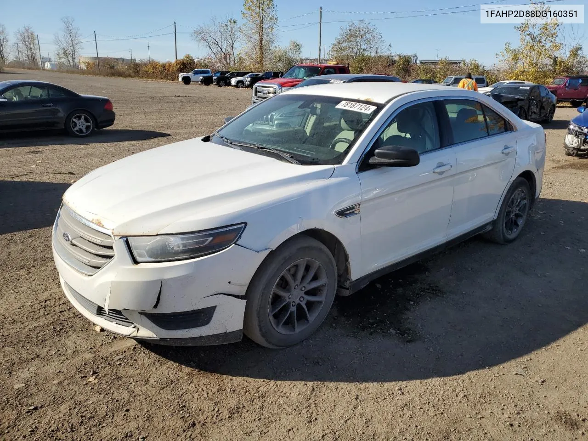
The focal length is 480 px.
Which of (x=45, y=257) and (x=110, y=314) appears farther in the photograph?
(x=45, y=257)

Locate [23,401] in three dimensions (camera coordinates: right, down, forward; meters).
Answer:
(-1.52, 1.02, 2.67)

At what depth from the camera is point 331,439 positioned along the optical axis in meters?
2.49

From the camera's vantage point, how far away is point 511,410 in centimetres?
276

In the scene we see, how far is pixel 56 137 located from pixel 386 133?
11.1 m

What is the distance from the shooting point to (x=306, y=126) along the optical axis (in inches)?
155

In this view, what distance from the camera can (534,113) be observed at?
53.0ft

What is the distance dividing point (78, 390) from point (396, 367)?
1.96 metres

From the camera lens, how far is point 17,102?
1119 centimetres

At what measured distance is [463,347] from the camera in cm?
337

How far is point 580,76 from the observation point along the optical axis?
2616 centimetres

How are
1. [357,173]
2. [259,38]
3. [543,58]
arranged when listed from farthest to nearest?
[259,38] > [543,58] > [357,173]

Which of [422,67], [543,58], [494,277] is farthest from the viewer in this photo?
[422,67]

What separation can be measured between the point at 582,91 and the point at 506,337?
27.5 m

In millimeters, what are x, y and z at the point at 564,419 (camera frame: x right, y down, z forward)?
(1541, 1134, 2705)

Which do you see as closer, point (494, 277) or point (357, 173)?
point (357, 173)

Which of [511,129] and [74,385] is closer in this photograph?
[74,385]

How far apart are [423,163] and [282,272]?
5.24ft

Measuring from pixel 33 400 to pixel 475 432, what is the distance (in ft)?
8.08

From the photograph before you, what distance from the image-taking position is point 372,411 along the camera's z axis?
2705mm

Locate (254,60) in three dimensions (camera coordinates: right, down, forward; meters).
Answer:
(-4.46, -18.18, 53.97)

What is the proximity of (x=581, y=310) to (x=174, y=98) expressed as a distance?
24142 millimetres

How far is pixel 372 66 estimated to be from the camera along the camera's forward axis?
46.4m
